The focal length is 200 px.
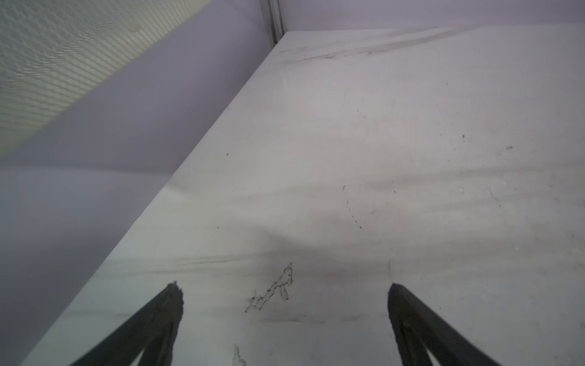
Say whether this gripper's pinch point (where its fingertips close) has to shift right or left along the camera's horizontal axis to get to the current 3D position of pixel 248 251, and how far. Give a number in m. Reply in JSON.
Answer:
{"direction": "left", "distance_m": 0.034}

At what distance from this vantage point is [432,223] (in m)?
0.17

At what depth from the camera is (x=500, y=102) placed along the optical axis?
0.22 m

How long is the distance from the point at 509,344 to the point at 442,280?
4.0 cm

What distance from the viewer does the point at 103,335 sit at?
17.1 cm

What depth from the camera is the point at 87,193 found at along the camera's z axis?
0.22m

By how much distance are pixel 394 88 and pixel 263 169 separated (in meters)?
0.20

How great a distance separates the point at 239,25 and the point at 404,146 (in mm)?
338

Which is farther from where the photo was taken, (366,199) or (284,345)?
(366,199)

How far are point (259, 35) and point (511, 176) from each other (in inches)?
17.27

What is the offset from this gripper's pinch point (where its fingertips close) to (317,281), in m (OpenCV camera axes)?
(0.024, 0.023, 0.066)

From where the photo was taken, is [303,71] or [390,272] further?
[303,71]

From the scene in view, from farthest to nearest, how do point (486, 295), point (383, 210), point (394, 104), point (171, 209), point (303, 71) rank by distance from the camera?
point (303, 71) → point (394, 104) → point (171, 209) → point (383, 210) → point (486, 295)

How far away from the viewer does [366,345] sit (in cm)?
13.3

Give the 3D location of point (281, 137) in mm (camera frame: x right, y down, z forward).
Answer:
(-8, -51, 262)

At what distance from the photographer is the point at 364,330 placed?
138mm

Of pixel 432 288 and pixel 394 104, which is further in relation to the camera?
pixel 394 104

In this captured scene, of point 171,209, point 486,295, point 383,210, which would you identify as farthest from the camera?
point 171,209

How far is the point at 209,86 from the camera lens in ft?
1.07

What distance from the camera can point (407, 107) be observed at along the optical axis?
0.807 feet

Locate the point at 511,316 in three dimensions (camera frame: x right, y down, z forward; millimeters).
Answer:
(138, 78, 127)

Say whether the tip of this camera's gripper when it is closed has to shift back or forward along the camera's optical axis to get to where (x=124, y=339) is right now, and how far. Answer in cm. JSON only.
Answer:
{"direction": "back", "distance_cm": 3.0}

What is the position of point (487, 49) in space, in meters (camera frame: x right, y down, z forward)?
(0.272, -0.165, 0.278)

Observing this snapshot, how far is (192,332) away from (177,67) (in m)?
0.29

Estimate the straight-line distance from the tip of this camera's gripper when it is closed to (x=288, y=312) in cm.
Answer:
7.1

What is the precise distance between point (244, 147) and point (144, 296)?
0.17m

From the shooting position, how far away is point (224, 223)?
8.15 inches
